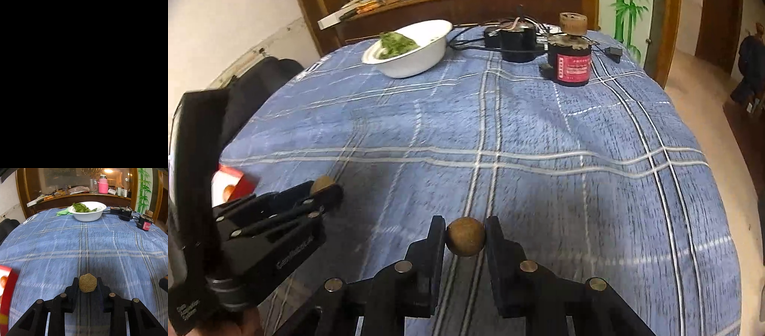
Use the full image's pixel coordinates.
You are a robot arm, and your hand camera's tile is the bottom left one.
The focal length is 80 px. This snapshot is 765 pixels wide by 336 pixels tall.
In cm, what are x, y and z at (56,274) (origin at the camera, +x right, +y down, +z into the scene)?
(-5.4, 4.3, 14.4)

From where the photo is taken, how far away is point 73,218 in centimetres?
33.3

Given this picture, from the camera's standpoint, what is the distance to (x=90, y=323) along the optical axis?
0.080 meters

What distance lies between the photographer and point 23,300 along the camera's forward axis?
10.2 centimetres

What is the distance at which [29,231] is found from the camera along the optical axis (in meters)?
0.301

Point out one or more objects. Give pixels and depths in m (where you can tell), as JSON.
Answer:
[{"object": "red label", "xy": [145, 223], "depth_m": 0.227}, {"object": "green cloth", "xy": [63, 212], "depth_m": 0.381}, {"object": "red-rimmed white tray", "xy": [9, 284]}, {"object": "blue plaid tablecloth", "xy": [85, 245], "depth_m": 0.196}]

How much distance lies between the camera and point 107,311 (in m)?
0.060

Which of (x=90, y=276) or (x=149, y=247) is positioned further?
(x=149, y=247)

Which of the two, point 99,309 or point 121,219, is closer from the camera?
point 99,309

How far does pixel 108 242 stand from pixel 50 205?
808mm

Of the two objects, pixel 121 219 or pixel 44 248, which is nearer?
pixel 44 248

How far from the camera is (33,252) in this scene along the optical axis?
196 mm

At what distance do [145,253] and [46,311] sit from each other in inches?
9.34

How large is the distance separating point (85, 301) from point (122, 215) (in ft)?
1.120

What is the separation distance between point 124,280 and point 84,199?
67.9 cm

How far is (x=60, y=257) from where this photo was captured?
0.574ft

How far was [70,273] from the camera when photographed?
144 millimetres

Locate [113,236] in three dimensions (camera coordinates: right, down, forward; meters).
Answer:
(0.078, -0.044, 0.200)
